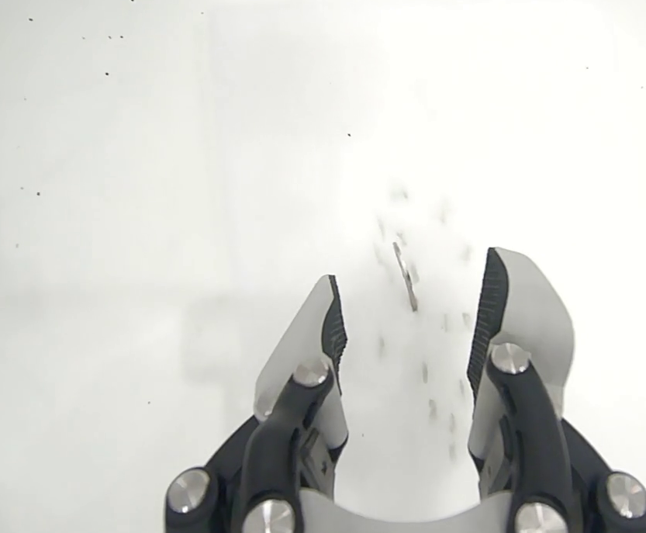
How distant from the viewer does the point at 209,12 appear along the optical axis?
186 mm

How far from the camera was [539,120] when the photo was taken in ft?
0.549

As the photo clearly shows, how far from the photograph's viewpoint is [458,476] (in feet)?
0.497

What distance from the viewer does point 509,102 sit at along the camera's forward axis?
170mm

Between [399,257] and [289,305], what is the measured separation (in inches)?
2.06

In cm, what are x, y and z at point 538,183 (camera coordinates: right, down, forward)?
(10.4, -4.1, 16.4)

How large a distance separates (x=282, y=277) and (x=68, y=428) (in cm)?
10.9

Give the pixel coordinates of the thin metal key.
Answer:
(406, 277)

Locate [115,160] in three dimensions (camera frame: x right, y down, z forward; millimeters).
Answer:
(-88, -46, 180)

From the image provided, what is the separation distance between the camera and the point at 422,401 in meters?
0.156

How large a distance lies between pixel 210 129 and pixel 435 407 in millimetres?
159

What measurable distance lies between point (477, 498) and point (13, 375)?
8.11 inches

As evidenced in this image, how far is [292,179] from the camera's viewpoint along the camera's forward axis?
17.2 centimetres

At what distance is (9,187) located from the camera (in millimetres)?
184

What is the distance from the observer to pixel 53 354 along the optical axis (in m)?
0.173
